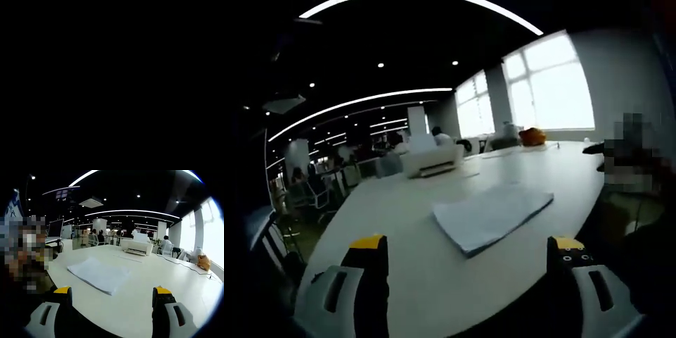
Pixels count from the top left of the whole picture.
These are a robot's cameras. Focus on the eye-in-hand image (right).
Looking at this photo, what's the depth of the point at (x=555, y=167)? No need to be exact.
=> 63 cm.
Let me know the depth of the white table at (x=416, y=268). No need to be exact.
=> 20 cm.
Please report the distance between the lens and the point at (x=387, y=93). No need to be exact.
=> 330 cm.
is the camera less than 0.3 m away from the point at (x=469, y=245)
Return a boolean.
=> True
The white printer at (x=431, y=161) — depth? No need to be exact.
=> 96 cm.
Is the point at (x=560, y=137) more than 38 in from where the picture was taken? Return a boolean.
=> True
